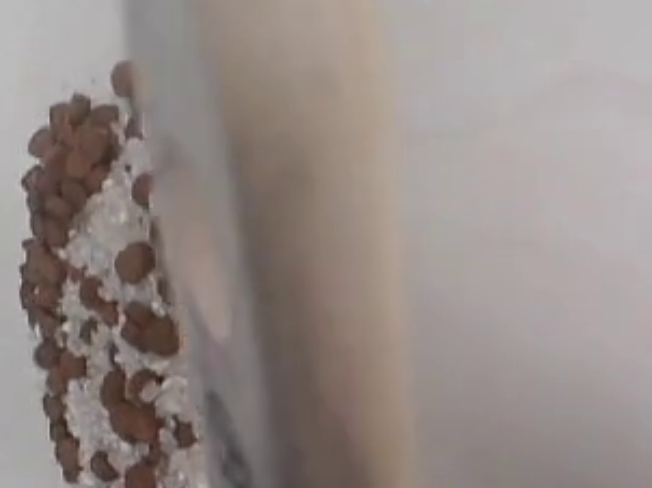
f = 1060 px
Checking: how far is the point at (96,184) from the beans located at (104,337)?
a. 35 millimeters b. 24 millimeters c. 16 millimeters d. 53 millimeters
a.
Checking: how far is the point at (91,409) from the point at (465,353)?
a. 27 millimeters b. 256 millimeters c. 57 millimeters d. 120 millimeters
d.
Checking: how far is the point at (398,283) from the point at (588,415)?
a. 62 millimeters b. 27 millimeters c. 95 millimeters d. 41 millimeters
d.
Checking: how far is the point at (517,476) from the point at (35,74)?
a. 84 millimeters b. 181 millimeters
b.
